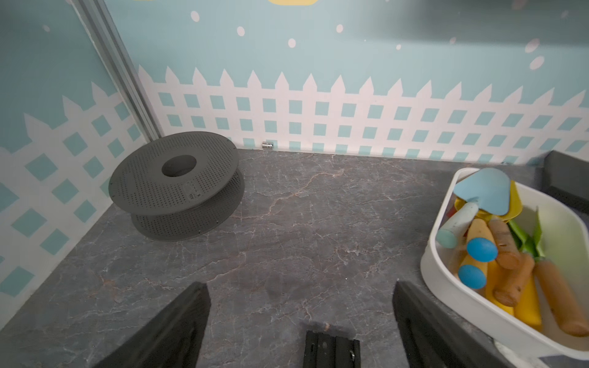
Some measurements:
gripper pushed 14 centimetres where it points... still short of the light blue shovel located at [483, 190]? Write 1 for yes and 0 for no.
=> 1
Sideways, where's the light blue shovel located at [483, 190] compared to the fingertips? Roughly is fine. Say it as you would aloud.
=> right: thirty-one centimetres
